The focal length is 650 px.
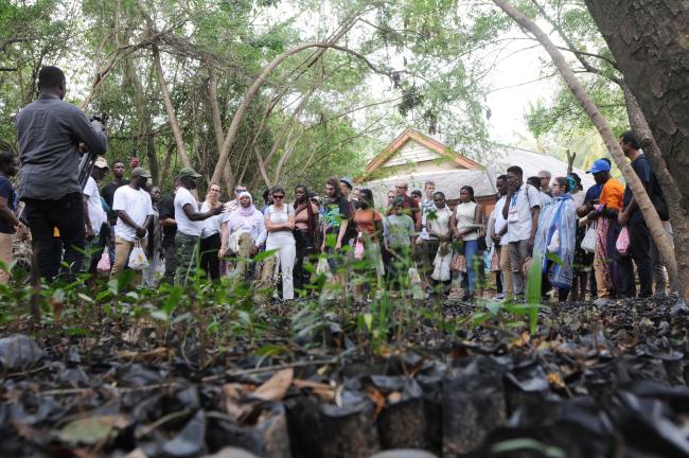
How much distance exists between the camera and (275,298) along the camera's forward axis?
7855 millimetres

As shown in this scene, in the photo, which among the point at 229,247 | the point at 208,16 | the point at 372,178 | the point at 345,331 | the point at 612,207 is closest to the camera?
the point at 345,331

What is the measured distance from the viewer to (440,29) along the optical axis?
13805 millimetres

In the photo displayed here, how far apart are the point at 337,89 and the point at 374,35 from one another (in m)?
6.31

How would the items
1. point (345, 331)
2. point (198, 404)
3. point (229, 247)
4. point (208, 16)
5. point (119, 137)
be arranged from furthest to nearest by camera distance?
1. point (119, 137)
2. point (208, 16)
3. point (229, 247)
4. point (345, 331)
5. point (198, 404)

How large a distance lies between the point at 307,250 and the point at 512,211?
10.0 feet

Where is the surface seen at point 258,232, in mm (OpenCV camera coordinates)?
(-1385, 59, 10430)

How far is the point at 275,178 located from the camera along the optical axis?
2195 cm

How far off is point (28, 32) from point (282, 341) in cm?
1439

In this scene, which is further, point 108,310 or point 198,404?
point 108,310

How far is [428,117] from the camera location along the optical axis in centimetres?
1502

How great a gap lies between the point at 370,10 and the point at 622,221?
10761 millimetres

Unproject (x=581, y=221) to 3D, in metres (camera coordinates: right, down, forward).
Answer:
(3.27, -0.11, 8.99)

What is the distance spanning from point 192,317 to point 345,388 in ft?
2.94

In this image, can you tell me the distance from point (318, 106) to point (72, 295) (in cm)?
2042

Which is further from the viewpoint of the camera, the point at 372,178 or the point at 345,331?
the point at 372,178

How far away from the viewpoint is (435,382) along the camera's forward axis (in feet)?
5.66

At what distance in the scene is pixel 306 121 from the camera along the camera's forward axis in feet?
79.2

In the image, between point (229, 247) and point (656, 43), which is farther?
point (229, 247)

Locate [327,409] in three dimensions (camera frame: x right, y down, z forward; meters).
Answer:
(-0.04, 0.43, 1.53)

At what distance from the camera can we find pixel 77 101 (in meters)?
18.8

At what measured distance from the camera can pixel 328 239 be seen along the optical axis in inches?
107

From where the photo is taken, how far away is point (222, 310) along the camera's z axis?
334 centimetres
